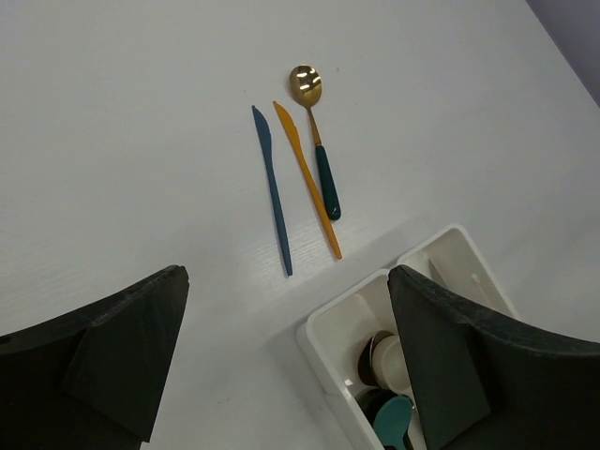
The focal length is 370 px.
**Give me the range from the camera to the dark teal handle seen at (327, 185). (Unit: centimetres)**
38.7 cm

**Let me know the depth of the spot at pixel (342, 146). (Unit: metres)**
0.418 m

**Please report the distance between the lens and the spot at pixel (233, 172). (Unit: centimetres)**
36.6 cm

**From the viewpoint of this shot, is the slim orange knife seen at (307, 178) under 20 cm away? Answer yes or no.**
no

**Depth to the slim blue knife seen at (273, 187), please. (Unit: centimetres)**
37.2 cm

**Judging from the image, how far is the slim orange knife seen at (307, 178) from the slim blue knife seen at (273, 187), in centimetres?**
4.0 cm

